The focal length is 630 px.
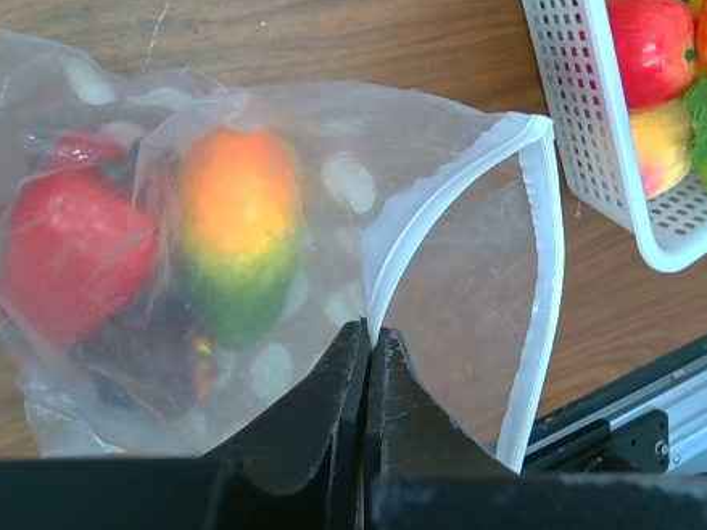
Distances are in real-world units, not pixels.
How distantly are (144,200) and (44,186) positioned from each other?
46 mm

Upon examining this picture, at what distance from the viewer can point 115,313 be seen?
0.881 ft

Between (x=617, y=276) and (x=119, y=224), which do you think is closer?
(x=119, y=224)

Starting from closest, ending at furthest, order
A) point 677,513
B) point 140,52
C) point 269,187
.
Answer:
point 677,513, point 269,187, point 140,52

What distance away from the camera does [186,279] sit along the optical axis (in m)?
0.260

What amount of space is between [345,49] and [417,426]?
331 mm

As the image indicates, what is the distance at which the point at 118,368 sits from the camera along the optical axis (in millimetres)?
276

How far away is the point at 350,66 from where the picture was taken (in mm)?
384

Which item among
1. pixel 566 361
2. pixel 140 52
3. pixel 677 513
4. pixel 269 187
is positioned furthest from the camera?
pixel 566 361

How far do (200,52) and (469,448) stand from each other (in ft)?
1.038

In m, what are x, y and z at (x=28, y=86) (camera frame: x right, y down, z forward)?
(-0.157, -0.086, 0.311)

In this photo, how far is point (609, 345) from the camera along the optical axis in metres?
0.547

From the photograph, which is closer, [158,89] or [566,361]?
[158,89]

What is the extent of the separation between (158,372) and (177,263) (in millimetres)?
48

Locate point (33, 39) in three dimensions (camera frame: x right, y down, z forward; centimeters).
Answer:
(-15.5, -11.0, 31.1)

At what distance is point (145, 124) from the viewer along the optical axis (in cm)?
30.9

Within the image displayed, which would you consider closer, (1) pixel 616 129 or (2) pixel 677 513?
(2) pixel 677 513

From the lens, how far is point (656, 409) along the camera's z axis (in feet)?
1.919

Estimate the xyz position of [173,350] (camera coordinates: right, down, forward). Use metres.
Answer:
(-0.074, 0.035, 0.267)

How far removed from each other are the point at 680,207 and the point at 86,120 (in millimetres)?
392

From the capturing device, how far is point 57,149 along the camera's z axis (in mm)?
299

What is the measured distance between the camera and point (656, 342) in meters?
0.576

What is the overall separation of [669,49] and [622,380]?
0.325 meters
